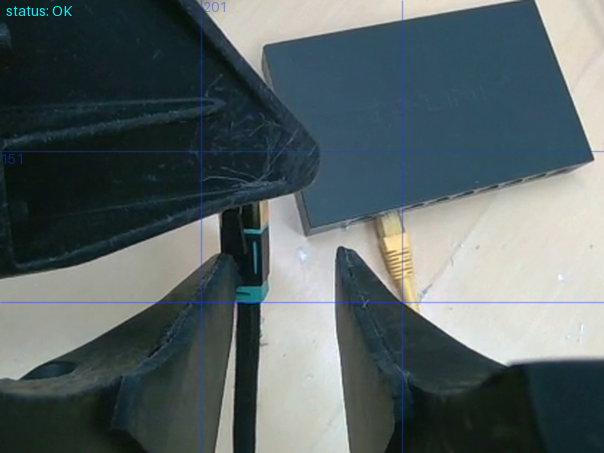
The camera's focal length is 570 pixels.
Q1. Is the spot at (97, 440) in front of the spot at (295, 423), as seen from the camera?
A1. Yes

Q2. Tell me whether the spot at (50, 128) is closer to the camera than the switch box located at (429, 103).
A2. Yes

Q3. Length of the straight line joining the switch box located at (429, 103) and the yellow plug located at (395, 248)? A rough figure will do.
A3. About 78 millimetres

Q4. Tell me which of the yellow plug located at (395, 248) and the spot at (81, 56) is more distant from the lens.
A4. The yellow plug located at (395, 248)

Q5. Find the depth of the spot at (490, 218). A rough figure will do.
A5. About 307 millimetres

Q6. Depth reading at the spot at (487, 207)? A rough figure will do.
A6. About 308 millimetres

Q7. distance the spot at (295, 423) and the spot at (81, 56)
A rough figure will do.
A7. About 222 millimetres

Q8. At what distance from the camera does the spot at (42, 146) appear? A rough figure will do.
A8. About 93 millimetres

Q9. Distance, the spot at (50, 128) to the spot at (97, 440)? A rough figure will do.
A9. About 57 millimetres

